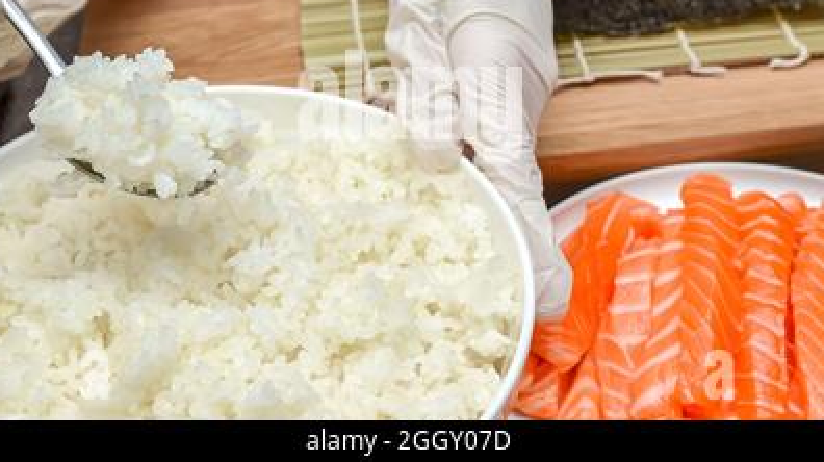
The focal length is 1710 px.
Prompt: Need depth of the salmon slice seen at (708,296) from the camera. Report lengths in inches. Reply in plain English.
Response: From where the picture was taken, the salmon slice seen at (708,296) is about 25.1 in away.

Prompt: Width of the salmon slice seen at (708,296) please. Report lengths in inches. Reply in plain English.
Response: For the salmon slice seen at (708,296), the width is 0.8 in.

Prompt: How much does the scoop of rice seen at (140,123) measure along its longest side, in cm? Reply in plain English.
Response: Taking its longest dimension, the scoop of rice seen at (140,123) measures about 7.0 cm.

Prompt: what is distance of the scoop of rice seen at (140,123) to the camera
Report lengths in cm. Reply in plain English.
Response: Seen from the camera, the scoop of rice seen at (140,123) lies at a depth of 56.5 cm.

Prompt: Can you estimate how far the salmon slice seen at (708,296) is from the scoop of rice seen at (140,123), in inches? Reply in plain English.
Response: The distance separating the scoop of rice seen at (140,123) and the salmon slice seen at (708,296) is roughly 8.7 in.

